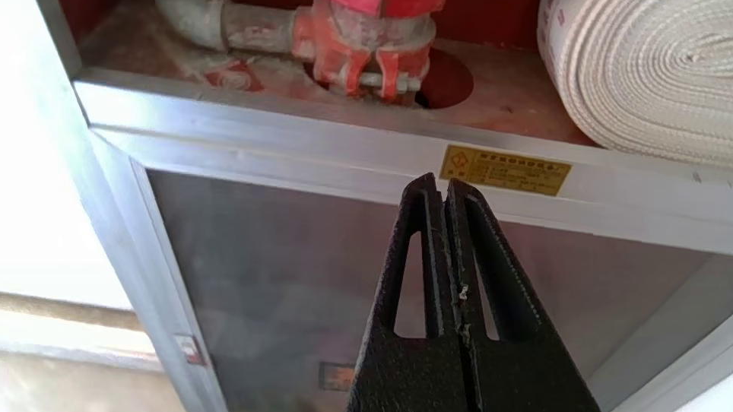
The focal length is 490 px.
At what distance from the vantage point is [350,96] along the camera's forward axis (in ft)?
1.258

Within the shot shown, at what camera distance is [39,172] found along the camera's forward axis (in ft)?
2.423

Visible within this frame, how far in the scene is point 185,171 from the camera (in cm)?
41.3

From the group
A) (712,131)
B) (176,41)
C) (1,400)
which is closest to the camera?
(712,131)

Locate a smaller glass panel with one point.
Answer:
(277, 296)

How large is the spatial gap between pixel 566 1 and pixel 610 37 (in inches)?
1.63

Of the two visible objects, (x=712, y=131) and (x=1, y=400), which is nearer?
(x=712, y=131)

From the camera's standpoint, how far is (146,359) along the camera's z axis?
3.684 feet

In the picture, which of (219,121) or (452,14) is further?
(452,14)

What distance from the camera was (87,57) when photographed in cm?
40.7

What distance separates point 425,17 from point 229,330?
17.60 inches

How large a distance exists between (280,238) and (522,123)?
0.240 meters

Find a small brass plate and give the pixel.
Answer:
(504, 169)

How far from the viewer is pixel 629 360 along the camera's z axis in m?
0.572

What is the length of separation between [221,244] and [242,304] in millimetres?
111

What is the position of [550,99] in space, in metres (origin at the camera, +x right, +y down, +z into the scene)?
(0.163, -0.094, 0.420)

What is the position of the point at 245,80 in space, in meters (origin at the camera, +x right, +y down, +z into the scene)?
(-0.099, -0.104, 0.412)

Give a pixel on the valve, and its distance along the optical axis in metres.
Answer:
[375,0], 0.330 metres

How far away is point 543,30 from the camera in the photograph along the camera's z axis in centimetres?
38.9

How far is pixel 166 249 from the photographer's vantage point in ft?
1.641
